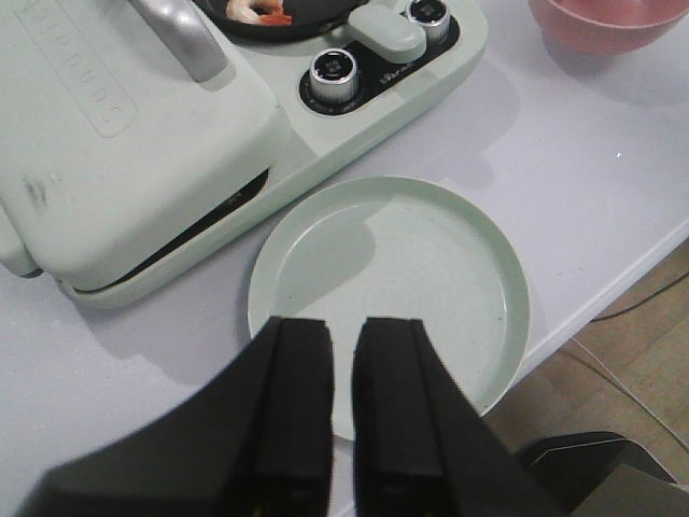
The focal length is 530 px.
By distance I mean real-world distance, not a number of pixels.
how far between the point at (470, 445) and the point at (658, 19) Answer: About 47.8 cm, straight-line.
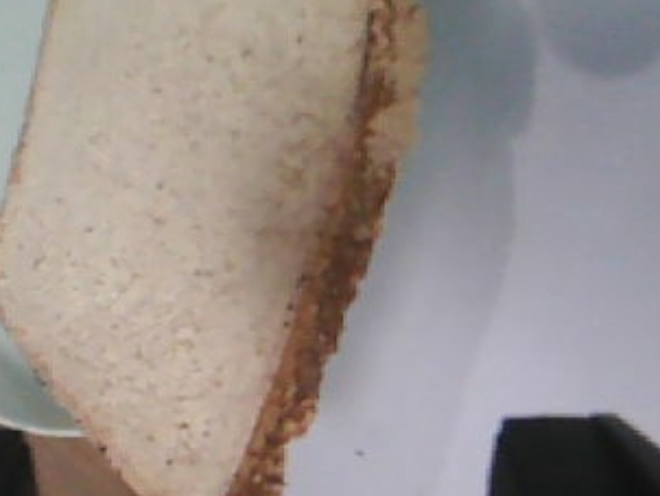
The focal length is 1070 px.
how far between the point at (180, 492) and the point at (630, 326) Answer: About 8.3 cm, straight-line.
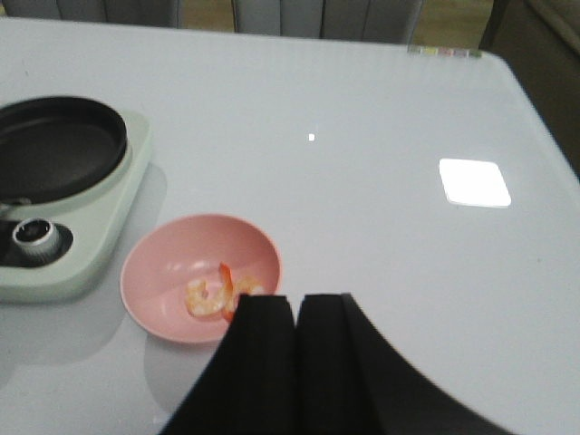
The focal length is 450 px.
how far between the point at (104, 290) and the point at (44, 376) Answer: About 8.7 cm, straight-line.
